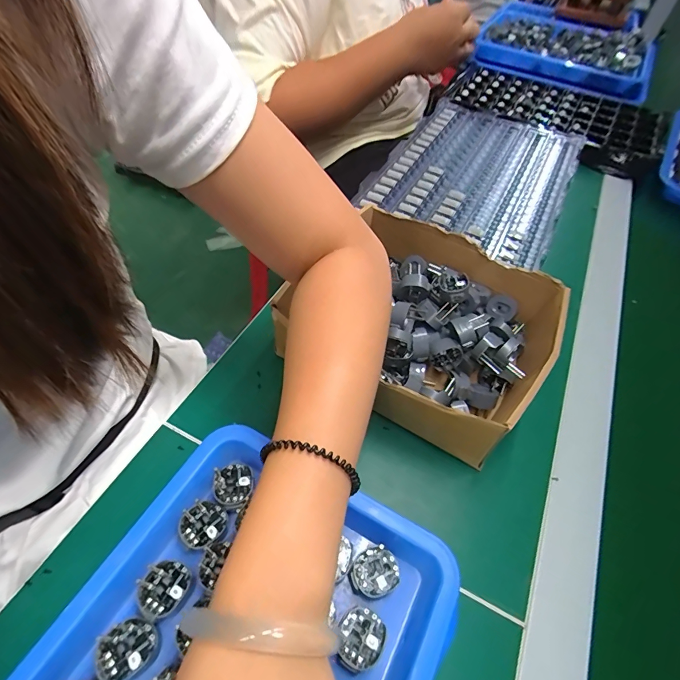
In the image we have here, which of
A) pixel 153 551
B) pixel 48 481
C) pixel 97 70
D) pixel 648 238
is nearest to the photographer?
pixel 97 70

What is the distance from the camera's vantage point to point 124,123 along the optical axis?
0.168 meters

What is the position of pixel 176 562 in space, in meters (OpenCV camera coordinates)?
(-0.095, 0.130, 0.228)

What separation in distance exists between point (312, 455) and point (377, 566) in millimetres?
99

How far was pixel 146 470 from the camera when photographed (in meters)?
0.296

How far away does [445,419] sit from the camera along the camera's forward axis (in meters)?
0.277

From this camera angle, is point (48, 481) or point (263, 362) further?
point (263, 362)

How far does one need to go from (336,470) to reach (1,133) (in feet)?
0.585

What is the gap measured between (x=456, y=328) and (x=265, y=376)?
0.572 feet

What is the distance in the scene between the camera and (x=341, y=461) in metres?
0.188

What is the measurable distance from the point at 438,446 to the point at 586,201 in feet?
1.493

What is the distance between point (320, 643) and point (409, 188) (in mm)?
464

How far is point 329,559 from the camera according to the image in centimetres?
17.6

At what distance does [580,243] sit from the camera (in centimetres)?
52.5

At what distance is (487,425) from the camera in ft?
0.864

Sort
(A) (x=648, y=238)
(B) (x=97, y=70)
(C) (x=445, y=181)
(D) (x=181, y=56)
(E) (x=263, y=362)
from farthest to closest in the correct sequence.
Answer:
(A) (x=648, y=238) > (C) (x=445, y=181) > (E) (x=263, y=362) > (D) (x=181, y=56) > (B) (x=97, y=70)

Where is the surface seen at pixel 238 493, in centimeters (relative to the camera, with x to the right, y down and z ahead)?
(-6.6, 9.9, 25.5)

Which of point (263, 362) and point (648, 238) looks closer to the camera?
point (263, 362)

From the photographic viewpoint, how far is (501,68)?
742mm

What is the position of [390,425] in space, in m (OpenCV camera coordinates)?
(0.043, 0.072, 0.333)

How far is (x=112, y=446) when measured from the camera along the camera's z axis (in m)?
0.314

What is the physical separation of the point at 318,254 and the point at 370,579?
19.2 centimetres

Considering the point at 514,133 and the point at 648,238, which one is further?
the point at 648,238
